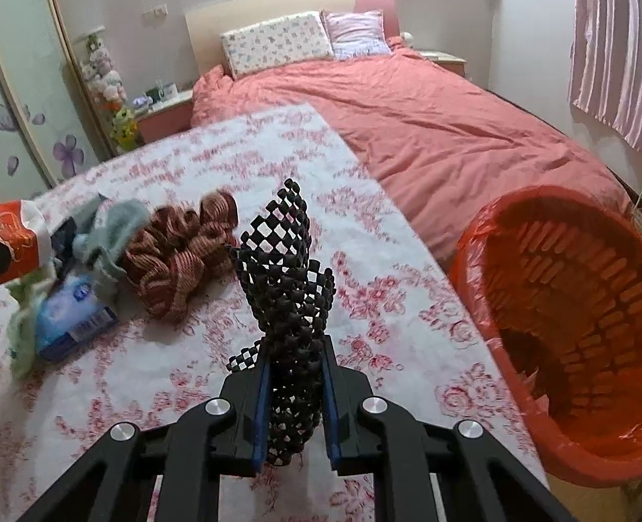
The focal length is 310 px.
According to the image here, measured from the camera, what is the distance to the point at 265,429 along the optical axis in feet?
0.235

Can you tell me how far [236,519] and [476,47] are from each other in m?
3.232

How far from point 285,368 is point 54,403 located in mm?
184

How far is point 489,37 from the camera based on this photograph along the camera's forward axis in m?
2.036

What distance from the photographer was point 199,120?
123.1 centimetres

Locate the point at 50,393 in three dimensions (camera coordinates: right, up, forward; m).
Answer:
(-0.187, -0.092, 0.141)

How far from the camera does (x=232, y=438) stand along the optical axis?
0.065 metres

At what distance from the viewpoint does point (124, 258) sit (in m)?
0.180

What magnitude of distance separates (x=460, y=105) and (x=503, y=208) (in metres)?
1.102

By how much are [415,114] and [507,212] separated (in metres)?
0.936

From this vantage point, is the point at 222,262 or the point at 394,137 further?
the point at 394,137

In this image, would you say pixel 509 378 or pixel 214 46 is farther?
pixel 214 46

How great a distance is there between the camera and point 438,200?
0.637 meters

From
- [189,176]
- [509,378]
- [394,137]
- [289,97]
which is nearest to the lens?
[509,378]

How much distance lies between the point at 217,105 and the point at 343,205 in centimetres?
131.6

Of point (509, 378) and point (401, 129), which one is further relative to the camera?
point (401, 129)

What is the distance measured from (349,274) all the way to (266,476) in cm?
12.7

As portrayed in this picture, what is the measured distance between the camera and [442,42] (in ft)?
6.661

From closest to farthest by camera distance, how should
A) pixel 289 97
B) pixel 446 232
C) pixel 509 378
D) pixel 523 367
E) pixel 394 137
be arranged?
pixel 509 378 → pixel 523 367 → pixel 446 232 → pixel 394 137 → pixel 289 97

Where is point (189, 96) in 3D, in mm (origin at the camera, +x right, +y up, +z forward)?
(-789, 1023, 1608)

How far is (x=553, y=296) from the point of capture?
0.316 metres

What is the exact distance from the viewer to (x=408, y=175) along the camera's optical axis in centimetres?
71.9

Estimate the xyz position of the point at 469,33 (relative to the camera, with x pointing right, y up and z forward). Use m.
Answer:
(1.361, 2.009, 1.994)
